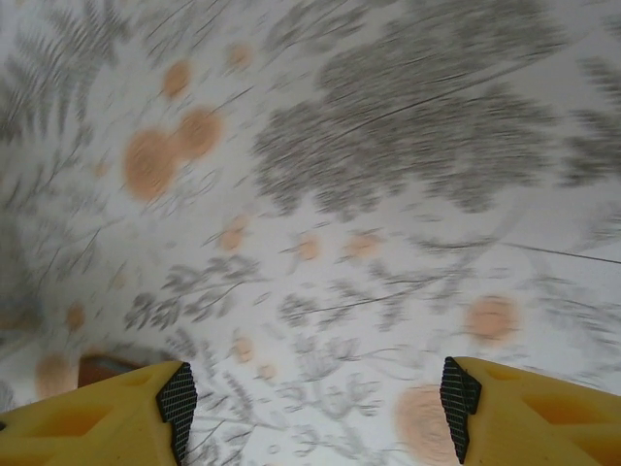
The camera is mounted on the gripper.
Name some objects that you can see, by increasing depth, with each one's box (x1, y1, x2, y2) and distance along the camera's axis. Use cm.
- brown object: [466, 296, 518, 346]; 16.7 cm
- brown object: [394, 385, 458, 466]; 17.7 cm
- brown object: [228, 44, 253, 71]; 21.7 cm
- brown object: [176, 108, 224, 160]; 22.6 cm
- brown object: [162, 60, 191, 100]; 23.3 cm
- brown object: [124, 129, 176, 201]; 23.9 cm
- brown object: [78, 355, 143, 387]; 24.1 cm
- brown object: [65, 302, 85, 332]; 26.1 cm
- brown object: [35, 353, 77, 399]; 26.7 cm

